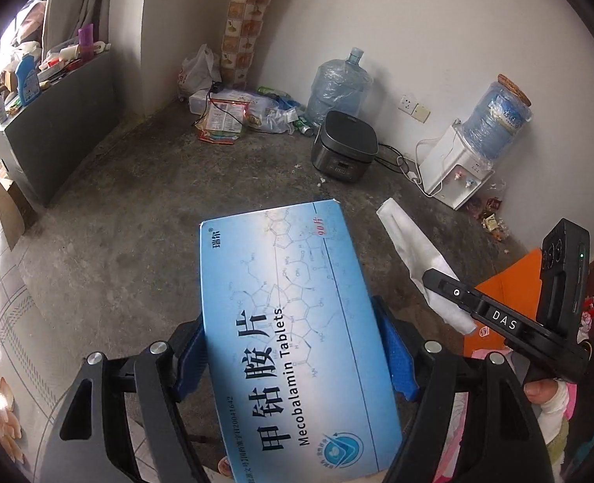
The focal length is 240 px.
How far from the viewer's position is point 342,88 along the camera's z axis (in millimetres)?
921

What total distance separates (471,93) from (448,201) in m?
0.652

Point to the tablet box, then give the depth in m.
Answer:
(296, 334), 0.090 m

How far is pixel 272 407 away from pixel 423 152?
1.523 meters

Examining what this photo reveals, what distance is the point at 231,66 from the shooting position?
0.999 m

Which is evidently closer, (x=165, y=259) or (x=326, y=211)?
(x=326, y=211)

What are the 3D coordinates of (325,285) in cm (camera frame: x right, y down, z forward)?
(1.2, 1.9, 10.1)

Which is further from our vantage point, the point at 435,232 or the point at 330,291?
the point at 435,232

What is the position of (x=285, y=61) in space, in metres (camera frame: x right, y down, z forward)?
(-0.065, -1.008, 1.072)

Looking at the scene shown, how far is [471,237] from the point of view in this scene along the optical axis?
1121 mm

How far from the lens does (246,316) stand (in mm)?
94

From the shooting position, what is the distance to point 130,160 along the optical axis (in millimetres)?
759

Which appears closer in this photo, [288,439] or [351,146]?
[288,439]

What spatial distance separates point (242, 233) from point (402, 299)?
0.796 metres

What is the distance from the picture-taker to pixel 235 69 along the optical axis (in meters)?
1.016

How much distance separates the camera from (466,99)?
87.8cm

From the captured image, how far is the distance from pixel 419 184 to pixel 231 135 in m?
1.010

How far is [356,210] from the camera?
0.928m
